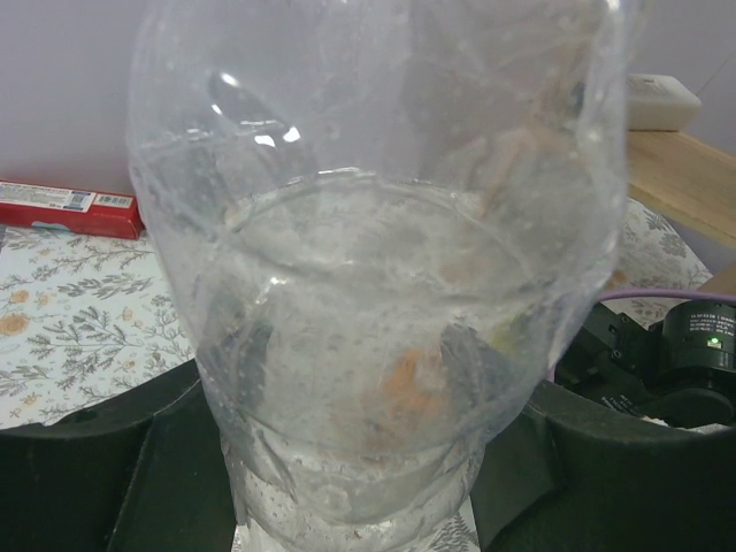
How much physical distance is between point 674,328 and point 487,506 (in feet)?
1.002

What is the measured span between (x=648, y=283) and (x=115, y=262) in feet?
2.706

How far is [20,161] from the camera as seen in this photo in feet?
1.913

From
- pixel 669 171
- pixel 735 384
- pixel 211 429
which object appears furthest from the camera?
pixel 669 171

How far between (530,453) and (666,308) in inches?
31.70

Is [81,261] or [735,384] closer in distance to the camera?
[735,384]

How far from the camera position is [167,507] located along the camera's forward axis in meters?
0.075

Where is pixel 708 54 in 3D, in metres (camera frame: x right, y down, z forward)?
(0.649, -0.418, 0.828)

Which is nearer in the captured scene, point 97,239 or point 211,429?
point 211,429

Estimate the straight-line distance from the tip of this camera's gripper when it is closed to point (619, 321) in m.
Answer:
0.298

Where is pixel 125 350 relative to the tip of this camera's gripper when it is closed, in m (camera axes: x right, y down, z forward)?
(-0.269, 0.063, 0.370)

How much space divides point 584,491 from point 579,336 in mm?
330

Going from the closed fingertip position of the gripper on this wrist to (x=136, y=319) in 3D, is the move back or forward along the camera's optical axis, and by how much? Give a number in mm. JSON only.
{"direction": "forward", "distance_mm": 396}

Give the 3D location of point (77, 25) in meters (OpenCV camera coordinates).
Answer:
(-0.304, -0.274, 0.481)

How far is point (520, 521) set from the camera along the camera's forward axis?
0.079m

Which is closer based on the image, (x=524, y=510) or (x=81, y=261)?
(x=524, y=510)

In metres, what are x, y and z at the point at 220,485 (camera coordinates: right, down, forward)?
(-0.032, 0.047, 0.103)

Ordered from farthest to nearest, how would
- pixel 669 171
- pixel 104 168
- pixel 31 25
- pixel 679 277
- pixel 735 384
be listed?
1. pixel 679 277
2. pixel 104 168
3. pixel 669 171
4. pixel 31 25
5. pixel 735 384

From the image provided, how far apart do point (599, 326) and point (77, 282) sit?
58.1cm

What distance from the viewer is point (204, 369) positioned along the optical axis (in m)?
0.102

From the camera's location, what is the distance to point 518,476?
0.265 feet

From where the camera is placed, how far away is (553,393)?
89mm

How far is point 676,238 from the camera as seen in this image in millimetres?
844

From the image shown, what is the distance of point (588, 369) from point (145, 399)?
361mm

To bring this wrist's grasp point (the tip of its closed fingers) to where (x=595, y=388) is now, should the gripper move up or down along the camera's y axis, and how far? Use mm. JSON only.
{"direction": "down", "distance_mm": 70}

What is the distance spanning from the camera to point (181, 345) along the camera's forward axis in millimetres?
535

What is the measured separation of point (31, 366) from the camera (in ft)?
1.606
